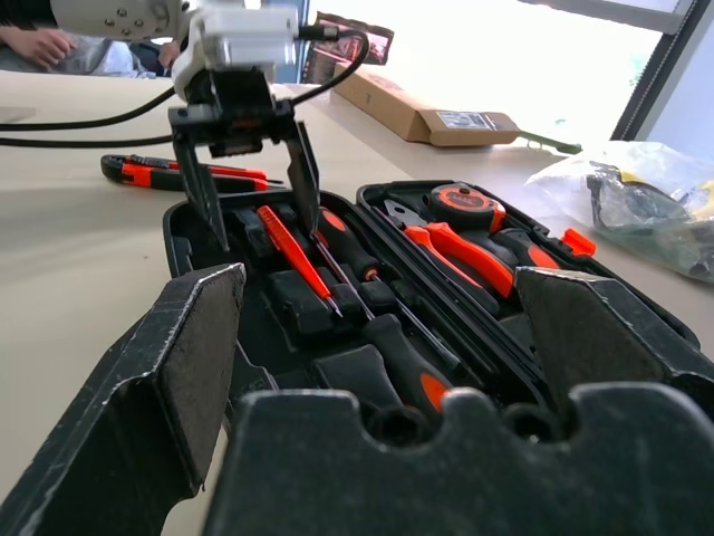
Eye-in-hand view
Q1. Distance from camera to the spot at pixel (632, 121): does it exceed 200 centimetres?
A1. no

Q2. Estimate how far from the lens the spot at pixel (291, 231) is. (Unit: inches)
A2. approximately 12.6 inches

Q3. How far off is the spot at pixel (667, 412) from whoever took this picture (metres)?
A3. approximately 0.048 metres

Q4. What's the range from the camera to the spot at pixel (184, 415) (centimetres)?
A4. approximately 6.3 centimetres

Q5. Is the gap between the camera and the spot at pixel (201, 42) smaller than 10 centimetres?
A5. no

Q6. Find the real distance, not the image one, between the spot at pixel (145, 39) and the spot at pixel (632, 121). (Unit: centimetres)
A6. approximately 99.0 centimetres

